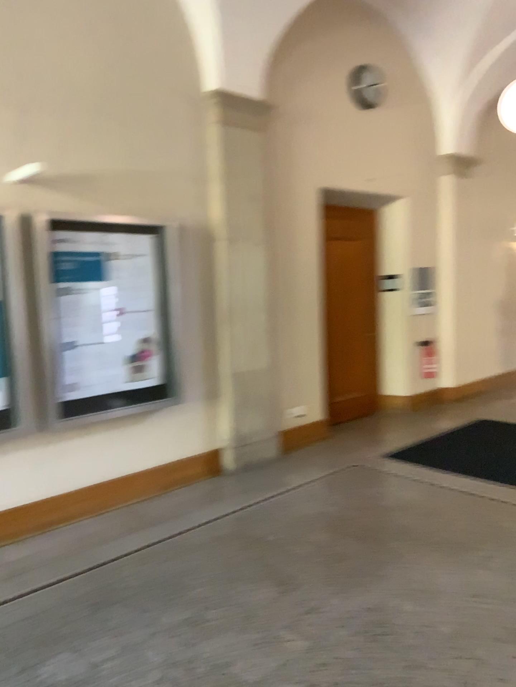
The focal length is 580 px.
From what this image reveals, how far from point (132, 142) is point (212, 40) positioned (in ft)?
4.03

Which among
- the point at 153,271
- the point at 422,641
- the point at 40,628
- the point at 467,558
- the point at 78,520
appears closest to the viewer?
the point at 422,641

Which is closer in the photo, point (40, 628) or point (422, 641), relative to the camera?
point (422, 641)

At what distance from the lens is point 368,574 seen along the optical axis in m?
3.25

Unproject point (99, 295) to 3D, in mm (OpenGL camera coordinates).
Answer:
(-1172, 304, -4285)

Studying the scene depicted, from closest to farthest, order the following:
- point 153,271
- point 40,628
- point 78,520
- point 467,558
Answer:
point 40,628 < point 467,558 < point 78,520 < point 153,271

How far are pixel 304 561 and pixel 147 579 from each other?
91cm

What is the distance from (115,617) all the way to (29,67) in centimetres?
350

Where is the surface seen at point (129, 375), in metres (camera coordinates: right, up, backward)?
(-1.00, -0.31, -4.49)

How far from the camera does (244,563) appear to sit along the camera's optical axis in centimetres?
343

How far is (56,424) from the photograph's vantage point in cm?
411

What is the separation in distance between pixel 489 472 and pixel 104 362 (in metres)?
3.24

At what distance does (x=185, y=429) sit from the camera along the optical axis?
499 centimetres

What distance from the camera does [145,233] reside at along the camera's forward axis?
4.61 metres

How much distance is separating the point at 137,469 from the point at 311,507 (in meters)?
1.43

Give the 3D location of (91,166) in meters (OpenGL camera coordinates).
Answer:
(-1.23, 1.26, -4.28)

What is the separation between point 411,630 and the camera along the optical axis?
272 centimetres

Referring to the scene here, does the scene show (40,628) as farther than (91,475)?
No

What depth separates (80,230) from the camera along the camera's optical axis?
4.19 meters

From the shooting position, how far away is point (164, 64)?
468 cm

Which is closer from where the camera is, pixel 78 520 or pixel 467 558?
pixel 467 558

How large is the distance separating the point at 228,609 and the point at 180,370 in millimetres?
2309

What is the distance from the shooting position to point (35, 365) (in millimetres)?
3957
